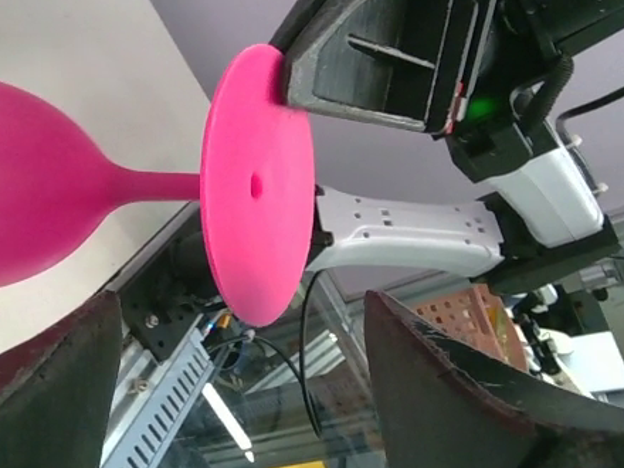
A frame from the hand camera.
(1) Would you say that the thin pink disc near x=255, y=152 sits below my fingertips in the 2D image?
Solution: no
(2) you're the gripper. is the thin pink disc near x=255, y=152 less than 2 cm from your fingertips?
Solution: no
